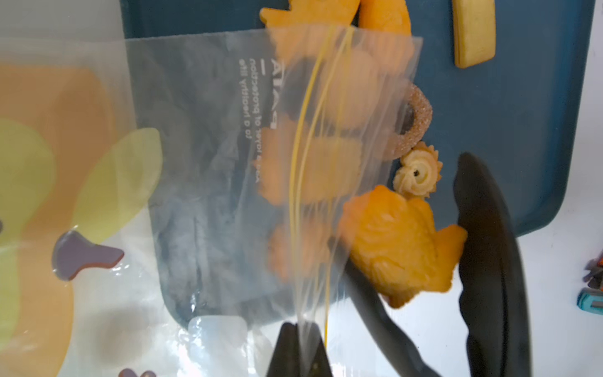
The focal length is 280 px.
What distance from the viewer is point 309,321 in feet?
0.29

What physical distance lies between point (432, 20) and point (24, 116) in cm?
22.5

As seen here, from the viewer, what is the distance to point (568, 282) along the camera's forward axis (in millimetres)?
363

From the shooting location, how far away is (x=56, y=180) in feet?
0.39

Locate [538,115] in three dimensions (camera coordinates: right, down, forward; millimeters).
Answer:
(218, -64, 256)

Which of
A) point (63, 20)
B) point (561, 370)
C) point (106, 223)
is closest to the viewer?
point (63, 20)

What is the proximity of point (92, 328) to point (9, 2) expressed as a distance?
13.5 cm

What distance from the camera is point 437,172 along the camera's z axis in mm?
202

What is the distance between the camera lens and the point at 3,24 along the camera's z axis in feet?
0.33

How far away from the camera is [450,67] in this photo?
196mm

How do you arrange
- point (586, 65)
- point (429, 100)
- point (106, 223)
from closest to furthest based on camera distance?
point (106, 223) < point (429, 100) < point (586, 65)

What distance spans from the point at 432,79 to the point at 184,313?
0.21 metres

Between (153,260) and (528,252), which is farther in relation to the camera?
(528,252)

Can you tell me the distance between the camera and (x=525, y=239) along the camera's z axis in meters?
0.29

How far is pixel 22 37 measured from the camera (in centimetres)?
10.3

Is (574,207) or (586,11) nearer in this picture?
(586,11)

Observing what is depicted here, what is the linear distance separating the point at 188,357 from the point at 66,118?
130 mm

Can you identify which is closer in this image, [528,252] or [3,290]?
[3,290]

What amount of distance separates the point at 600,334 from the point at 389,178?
1.747ft

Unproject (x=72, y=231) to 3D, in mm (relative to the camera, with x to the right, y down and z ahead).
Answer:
(-104, 18, 126)

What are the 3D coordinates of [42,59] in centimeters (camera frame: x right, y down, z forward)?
(-10.2, -4.8, 10.7)

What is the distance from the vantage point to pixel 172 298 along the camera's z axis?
151mm

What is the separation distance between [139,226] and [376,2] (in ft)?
0.54
